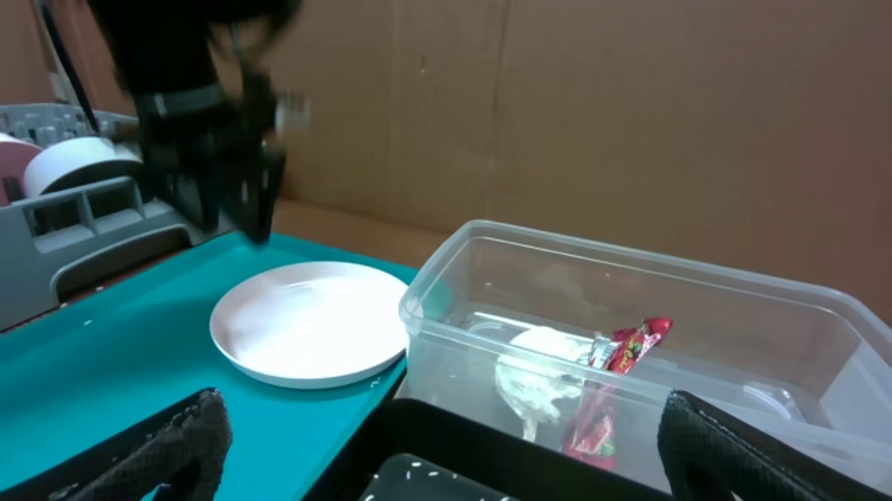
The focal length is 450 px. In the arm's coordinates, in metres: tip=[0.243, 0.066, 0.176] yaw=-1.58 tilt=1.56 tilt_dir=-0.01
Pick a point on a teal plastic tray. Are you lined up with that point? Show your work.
Teal plastic tray: pixel (119, 354)
Where the gripper would land if it went straight down: below the picture
Error right in the picture ≈ -0.256 m
Error up in the picture ≈ 0.226 m
Picture right, in the arm's axes = (cos(yaw), sin(yaw)) = (cos(-1.58), sin(-1.58)) = (-0.009, -1.000)
Picture up, in the arm's axes = (-sin(yaw), cos(yaw)) = (1.000, -0.009)
Move = error right × picture right + error up × picture up = -0.256 × (-0.009, -1.000) + 0.226 × (1.000, -0.009) = (0.228, 0.254) m
Goal = tip + move = (0.243, 0.066) + (0.228, 0.254) = (0.471, 0.320) m
Distance to move = √(0.228² + 0.254²) = 0.341 m
Lined up (within 0.02 m)? 0.341 ≥ 0.02, so no
